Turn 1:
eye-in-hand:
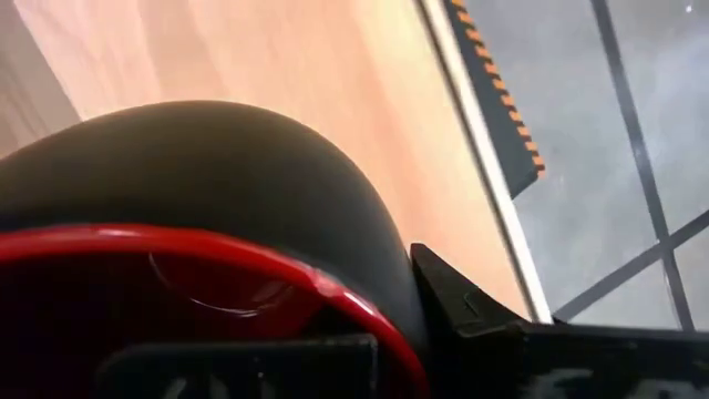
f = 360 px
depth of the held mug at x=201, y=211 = 2.0 inches
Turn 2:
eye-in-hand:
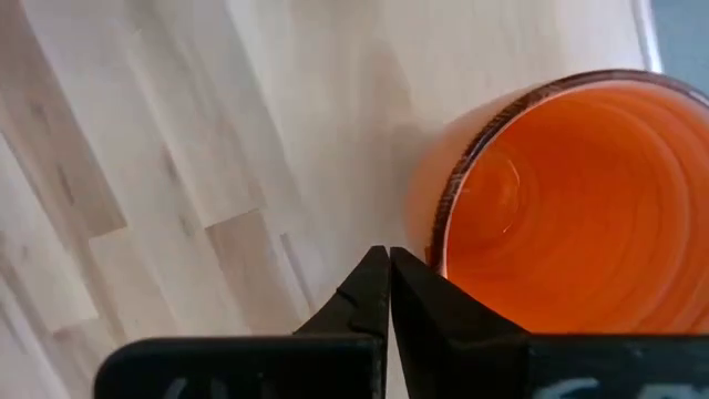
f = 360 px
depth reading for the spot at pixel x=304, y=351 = 1.4 inches
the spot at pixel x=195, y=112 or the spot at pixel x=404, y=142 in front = the spot at pixel x=404, y=142
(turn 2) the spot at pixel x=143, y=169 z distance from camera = 8.8 inches
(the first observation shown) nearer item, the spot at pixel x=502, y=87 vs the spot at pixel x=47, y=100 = the spot at pixel x=47, y=100
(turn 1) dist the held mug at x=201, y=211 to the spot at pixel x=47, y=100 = 8.9 inches
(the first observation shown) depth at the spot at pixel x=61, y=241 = 1.8 inches
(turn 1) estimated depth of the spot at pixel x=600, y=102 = 54.1 inches
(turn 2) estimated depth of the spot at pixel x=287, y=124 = 7.1 inches
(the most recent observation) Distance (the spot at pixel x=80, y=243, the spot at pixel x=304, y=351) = 10.3 inches
